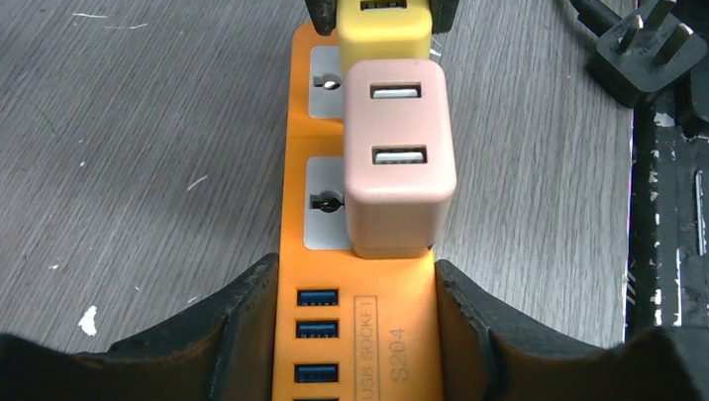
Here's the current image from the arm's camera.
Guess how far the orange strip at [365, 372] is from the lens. 115 mm.
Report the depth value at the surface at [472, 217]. 171 mm.
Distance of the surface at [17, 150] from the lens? 185 mm.
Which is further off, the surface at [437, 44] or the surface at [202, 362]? The surface at [437, 44].
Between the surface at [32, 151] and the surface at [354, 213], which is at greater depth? The surface at [32, 151].
